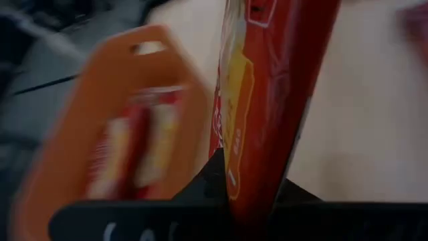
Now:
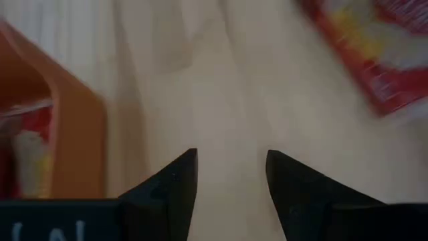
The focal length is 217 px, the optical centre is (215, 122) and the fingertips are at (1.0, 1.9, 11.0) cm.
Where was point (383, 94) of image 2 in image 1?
out of view
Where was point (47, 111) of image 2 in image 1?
[174, 93]
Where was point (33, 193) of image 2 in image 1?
[163, 142]
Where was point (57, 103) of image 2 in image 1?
[186, 93]
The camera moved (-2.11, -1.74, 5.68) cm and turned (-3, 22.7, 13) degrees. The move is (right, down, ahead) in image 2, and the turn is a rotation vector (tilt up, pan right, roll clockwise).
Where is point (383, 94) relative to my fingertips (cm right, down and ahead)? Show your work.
Match in image 1: out of view, so can't triangulate
Depth by eye ≈ 18.0 cm
Right of the camera ≈ 14.1 cm
Down from the camera ≈ -2.4 cm
From the fingertips = (right, down, depth) - fingertips = (14.1, -2.4, 18.0) - (1.0, 1.9, 11.0) = (13.1, -4.3, 7.0) cm
Between the fingers? no
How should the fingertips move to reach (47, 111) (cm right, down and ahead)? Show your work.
Match in image 1: (174, 93)
Lens distortion: small, but there's too little parallax to triangulate reliably
Depth by eye ≈ 19.5 cm
Right of the camera ≈ -15.3 cm
Down from the camera ≈ -1.0 cm
From the fingertips = (right, down, depth) - fingertips = (-15.3, -1.0, 19.5) - (1.0, 1.9, 11.0) = (-16.3, -2.9, 8.5) cm
Between the fingers? no
